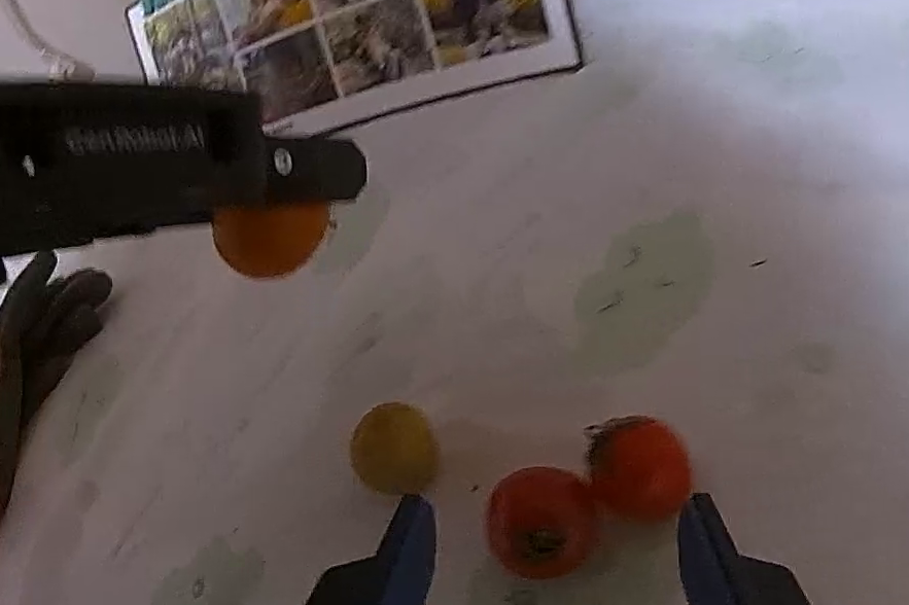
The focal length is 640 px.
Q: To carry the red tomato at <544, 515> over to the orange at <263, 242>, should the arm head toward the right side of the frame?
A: No.
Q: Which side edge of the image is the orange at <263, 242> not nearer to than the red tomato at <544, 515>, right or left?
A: Right.
